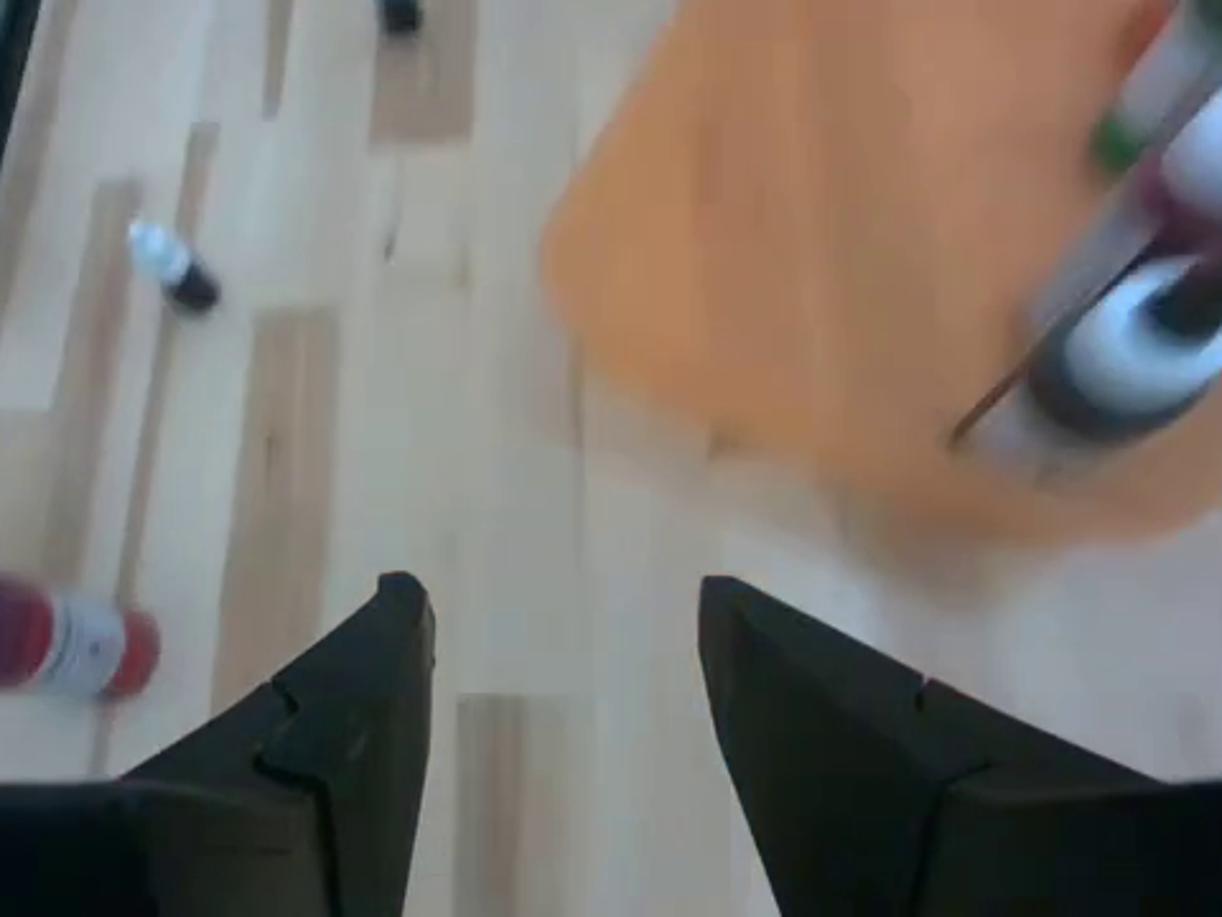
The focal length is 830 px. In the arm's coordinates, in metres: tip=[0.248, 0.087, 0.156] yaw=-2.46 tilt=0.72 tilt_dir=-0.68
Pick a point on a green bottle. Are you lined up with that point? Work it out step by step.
Green bottle: pixel (1213, 42)
Going straight down, the gripper lands at: (614, 703)
Error right in the image ≈ 0.185 m
Error up in the image ≈ 0.182 m
Image right, in the arm's axes = (cos(yaw), sin(yaw)) = (cos(-2.46), sin(-2.46)) = (-0.777, -0.630)
Image up, in the arm's axes = (-sin(yaw), cos(yaw)) = (0.630, -0.777)
Move = error right · image right + error up · image up = 0.185 · (-0.777, -0.630) + 0.182 · (0.630, -0.777) = (-0.029, -0.258) m
Goal = tip + move = (0.248, 0.087) + (-0.029, -0.258) = (0.219, -0.171) m
Length of the move = √((-0.029)² + (-0.258)²) = 0.260 m
Lined up (within 0.02 m)? 0.260 ≥ 0.02, so no
